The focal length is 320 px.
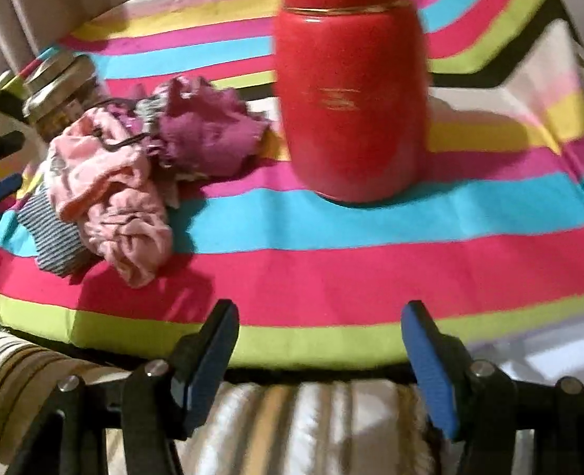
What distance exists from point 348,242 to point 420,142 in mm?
102

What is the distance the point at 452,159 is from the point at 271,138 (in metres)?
0.199

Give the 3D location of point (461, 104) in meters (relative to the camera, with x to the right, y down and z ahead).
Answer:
(0.208, -0.165, 0.340)

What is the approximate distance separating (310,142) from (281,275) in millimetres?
108

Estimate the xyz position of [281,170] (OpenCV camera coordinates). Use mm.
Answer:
(-11, -67, 325)

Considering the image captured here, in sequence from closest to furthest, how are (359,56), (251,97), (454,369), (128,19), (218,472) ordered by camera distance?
(454,369), (218,472), (359,56), (251,97), (128,19)

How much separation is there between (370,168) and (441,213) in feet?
0.260

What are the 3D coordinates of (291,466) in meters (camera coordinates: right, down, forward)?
(-0.003, 0.118, 0.137)

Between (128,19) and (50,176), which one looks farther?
(128,19)

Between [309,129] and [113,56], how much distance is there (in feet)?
1.932

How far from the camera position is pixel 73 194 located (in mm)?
262

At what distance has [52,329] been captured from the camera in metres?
0.280

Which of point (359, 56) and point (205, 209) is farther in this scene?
point (205, 209)

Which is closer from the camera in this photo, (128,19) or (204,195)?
(204,195)

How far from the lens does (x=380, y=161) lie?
9.34 inches

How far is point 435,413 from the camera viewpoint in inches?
2.90

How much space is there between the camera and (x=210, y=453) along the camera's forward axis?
0.144 meters

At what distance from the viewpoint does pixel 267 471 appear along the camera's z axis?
13.4 cm

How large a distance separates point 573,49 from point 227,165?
0.404 meters

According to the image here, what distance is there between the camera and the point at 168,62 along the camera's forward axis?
54.0 centimetres

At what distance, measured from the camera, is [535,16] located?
0.767 ft

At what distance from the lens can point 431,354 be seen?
0.275ft

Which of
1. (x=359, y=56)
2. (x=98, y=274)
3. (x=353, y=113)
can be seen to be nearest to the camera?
(x=359, y=56)
